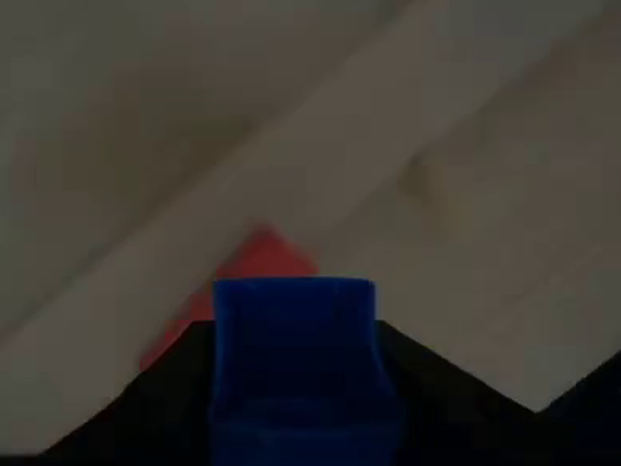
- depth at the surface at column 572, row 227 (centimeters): 24.0
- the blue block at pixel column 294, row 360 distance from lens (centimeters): 9.0
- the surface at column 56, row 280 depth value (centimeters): 17.8
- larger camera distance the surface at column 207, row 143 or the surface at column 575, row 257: surface at column 575, row 257
